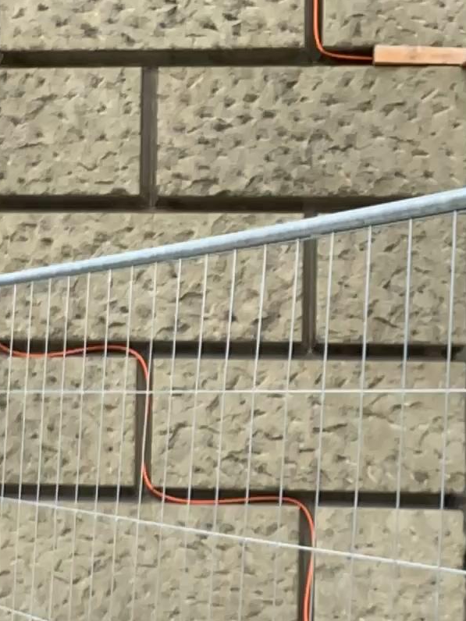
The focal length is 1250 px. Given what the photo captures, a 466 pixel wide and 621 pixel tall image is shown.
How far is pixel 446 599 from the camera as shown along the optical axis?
4.16 meters

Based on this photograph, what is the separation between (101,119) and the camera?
14.8 feet

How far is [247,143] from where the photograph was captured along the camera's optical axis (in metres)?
4.43

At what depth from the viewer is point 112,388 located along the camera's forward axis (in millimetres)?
4139

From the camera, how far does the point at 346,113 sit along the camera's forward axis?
14.5 feet

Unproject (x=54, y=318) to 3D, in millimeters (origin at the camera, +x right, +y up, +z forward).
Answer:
(-601, -30, 4272)

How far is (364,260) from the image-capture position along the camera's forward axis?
428cm

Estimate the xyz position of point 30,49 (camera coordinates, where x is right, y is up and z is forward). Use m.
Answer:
(-0.71, 0.92, 4.60)

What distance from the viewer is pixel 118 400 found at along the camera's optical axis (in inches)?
162

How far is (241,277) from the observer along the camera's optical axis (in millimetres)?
4305

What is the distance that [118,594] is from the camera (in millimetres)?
4175
